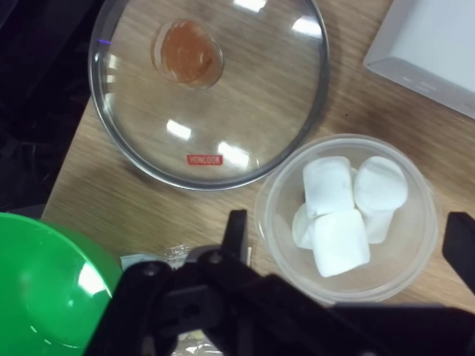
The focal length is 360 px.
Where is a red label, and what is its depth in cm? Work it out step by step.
Pixel: (198, 159)
Endpoints: (187, 160), (222, 160)
Apparent size = 222 − 187 = 35 px
True size ≈ 2.4 cm
Depth = focal length × true size ÷ apparent size = 360 × 2.4 ÷ 35 = 24.7 cm
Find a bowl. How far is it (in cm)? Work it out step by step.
Pixel: (376, 280)
Endpoints: (304, 146), (395, 293)
Apparent size = √((395 − 304)² + (293 − 146)²) = 173 px
True size ≈ 9.1 cm
Depth = focal length × true size ÷ apparent size = 360 × 9.1 ÷ 173 = 18.9 cm
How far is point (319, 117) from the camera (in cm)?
25.4
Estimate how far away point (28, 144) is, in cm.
31.4
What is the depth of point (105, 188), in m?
0.275
